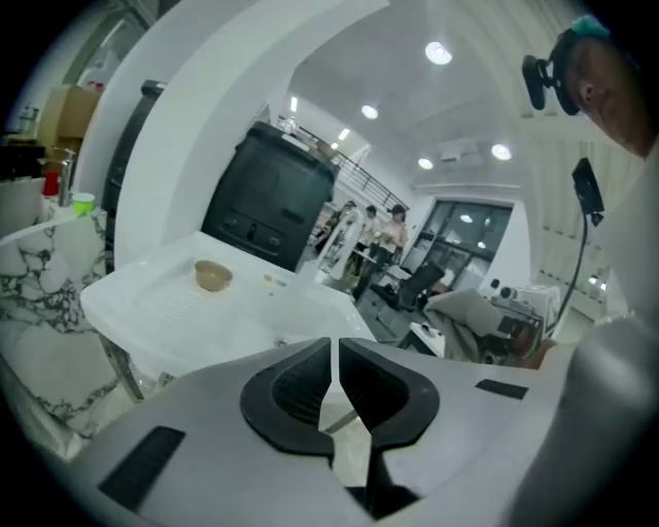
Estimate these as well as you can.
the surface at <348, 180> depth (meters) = 4.97
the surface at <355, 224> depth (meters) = 0.38
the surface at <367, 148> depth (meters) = 4.67
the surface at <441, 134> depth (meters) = 2.83
